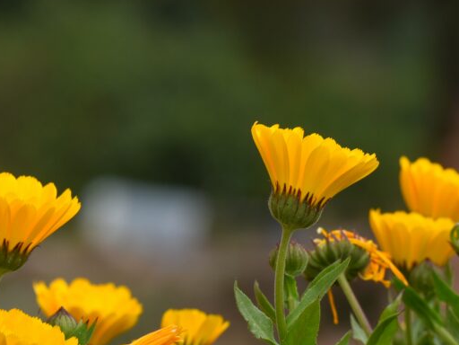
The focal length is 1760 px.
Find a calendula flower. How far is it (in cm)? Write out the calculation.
Location: (307, 172)
Edges: (264, 163), (372, 172)
Apparent span = sqrt((372 - 264)^2 + (172 - 163)^2) = 108 px
Physical span: about 4.2 cm
Depth = focal length * physical span / apparent span = 1760 * 4.2 / 108 = 68.4 cm
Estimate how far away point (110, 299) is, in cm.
73.0
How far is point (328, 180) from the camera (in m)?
0.67
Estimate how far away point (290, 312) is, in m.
0.69
